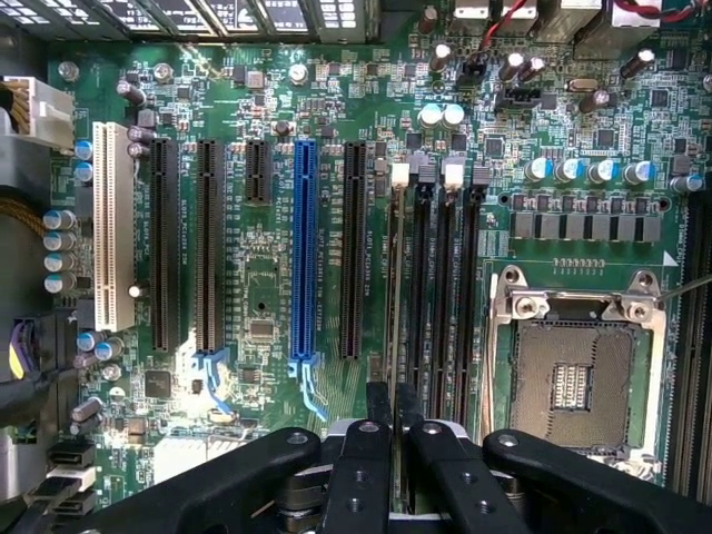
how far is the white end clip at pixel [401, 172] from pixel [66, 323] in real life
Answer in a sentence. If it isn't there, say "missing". That's roughly 154 millimetres.
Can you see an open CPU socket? yes
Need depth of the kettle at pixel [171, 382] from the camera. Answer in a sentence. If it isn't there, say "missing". missing
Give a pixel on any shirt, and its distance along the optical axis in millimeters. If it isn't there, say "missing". missing
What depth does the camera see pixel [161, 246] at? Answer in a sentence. The camera is 182 millimetres from pixel [161, 246].
